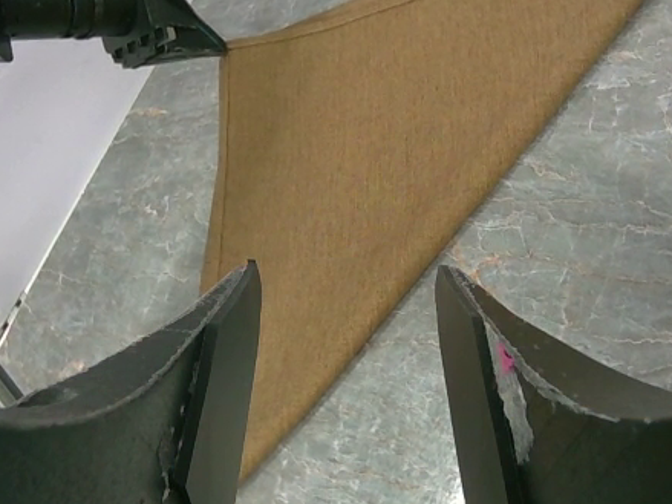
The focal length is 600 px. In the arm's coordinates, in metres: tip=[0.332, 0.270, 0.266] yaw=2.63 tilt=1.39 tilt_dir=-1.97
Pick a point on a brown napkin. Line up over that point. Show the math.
Brown napkin: at (427, 80)
Spot straight below the gripper: (573, 410)
Error right in the picture ≈ -0.067 m
Error up in the picture ≈ 0.257 m
Picture right, in the arm's axes = (cos(yaw), sin(yaw)) = (cos(2.63), sin(2.63)) = (-0.872, 0.490)
Picture up, in the arm's axes = (-sin(yaw), cos(yaw)) = (-0.490, -0.872)
Move = error right × picture right + error up × picture up = -0.067 × (-0.872, 0.490) + 0.257 × (-0.490, -0.872) = (-0.068, -0.257) m
New position = tip + move = (0.332, 0.270) + (-0.068, -0.257) = (0.264, 0.013) m
Distance to move = √((-0.068)² + (-0.257)²) = 0.266 m
Already lined up (within 0.02 m)? 0.266 ≥ 0.02, so no
